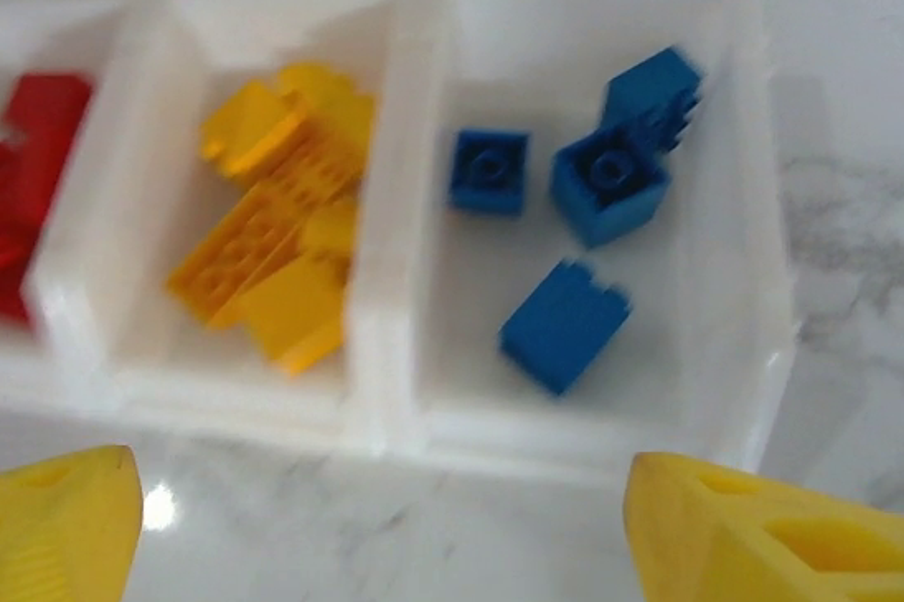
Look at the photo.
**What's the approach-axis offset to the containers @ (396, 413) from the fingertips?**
11cm

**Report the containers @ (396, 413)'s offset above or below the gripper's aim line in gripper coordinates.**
down by 8cm

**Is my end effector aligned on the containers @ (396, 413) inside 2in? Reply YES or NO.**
NO

